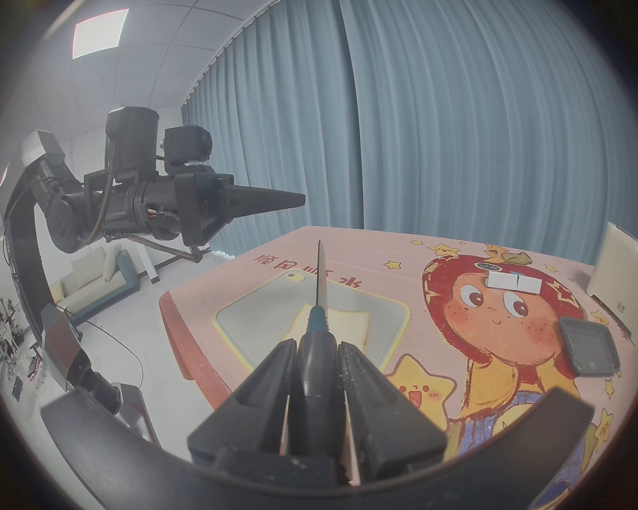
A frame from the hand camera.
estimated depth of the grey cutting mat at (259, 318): 0.242 m
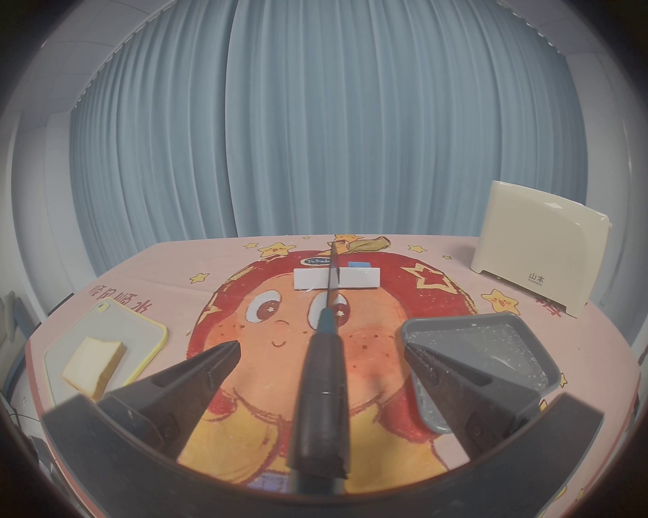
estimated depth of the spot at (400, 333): 0.160 m
